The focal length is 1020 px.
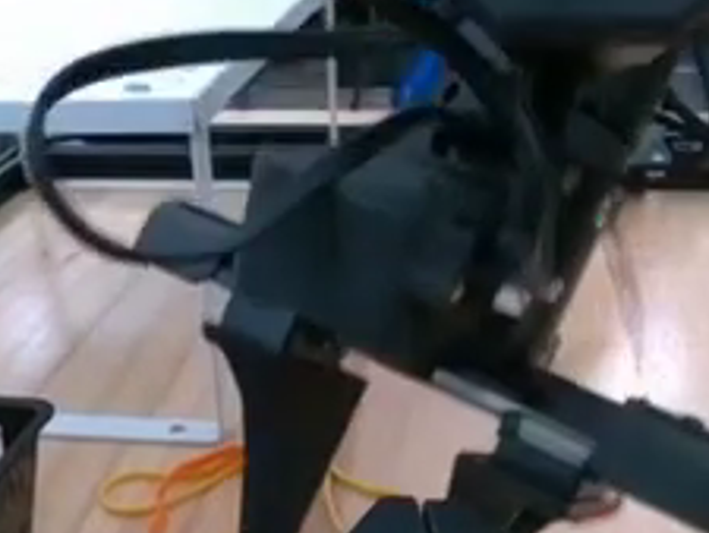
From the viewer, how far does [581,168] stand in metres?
0.245

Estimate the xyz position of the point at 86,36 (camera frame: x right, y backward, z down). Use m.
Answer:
(-0.117, -0.452, -0.099)

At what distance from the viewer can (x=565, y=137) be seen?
0.790 ft

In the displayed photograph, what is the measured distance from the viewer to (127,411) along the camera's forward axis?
1.386 feet

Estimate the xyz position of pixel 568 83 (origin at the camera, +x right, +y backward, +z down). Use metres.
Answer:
(0.046, -0.227, -0.039)

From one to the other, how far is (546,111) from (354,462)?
0.621 ft

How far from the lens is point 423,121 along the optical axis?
0.258m

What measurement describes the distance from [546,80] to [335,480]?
19.7 centimetres

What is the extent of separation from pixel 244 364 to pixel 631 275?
31.1 cm

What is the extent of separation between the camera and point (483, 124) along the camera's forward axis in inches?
9.44

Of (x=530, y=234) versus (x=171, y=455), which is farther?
(x=171, y=455)

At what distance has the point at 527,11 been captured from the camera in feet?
0.635

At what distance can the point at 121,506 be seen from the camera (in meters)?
0.362

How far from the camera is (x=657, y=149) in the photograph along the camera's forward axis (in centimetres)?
66.2

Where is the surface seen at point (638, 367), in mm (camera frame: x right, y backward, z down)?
(124, -448, 45)

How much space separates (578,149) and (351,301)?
6.4 cm

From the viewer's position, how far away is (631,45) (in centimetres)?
19.6

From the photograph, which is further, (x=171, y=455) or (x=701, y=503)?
(x=171, y=455)

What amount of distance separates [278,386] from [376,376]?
0.552 ft

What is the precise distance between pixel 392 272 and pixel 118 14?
0.322 metres
